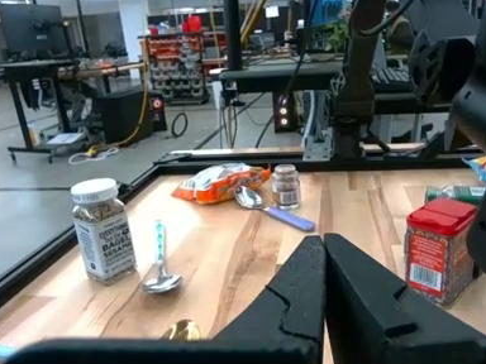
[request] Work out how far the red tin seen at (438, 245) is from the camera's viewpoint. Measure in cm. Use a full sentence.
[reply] The camera sees the red tin seen at (438, 245) at a depth of 34.0 cm.
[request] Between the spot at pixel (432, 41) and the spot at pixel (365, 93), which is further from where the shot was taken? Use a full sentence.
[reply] From the camera's viewpoint, the farther of the spot at pixel (365, 93) and the spot at pixel (432, 41) is the spot at pixel (365, 93).
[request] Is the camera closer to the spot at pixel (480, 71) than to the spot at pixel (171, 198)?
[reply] Yes
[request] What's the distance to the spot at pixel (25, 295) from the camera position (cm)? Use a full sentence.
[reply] The spot at pixel (25, 295) has a depth from the camera of 46.0 cm.
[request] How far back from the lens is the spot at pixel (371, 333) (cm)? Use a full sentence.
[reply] The spot at pixel (371, 333) has a depth from the camera of 6.3 cm.
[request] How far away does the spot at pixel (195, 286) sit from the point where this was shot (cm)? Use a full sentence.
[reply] From the look of it, the spot at pixel (195, 286) is 44.1 cm from the camera.
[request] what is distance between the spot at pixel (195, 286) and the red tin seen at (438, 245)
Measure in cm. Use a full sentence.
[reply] The actual distance between the spot at pixel (195, 286) and the red tin seen at (438, 245) is close to 24.7 cm.
